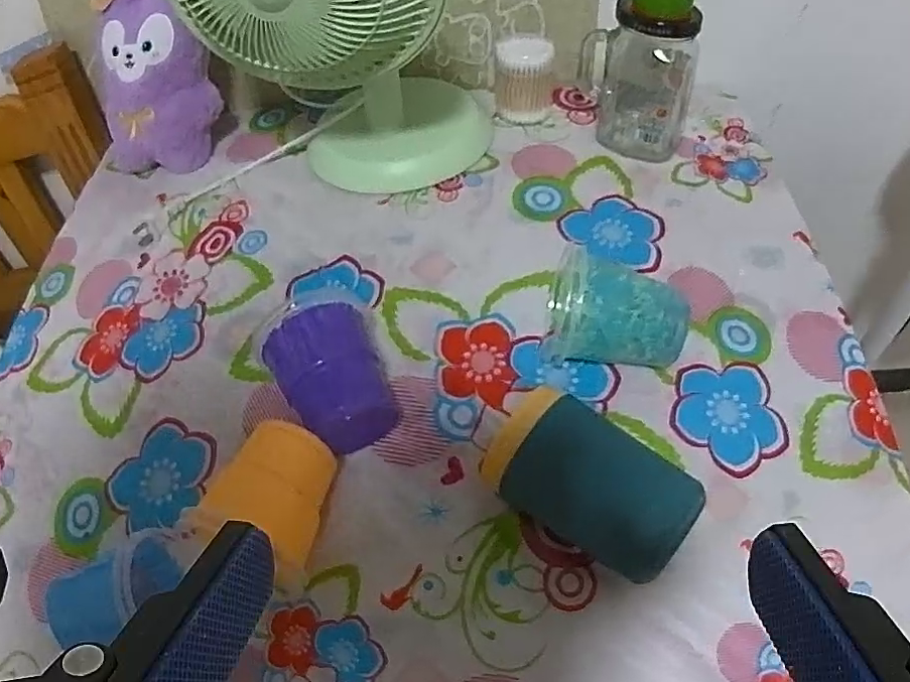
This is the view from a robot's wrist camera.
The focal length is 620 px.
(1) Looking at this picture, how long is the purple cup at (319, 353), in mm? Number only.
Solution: 93
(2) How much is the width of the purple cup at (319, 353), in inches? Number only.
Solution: 2.4
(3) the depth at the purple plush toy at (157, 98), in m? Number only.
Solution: 0.479
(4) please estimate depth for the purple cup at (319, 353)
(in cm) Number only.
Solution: 34.0
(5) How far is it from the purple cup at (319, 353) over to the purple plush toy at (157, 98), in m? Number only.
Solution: 0.357
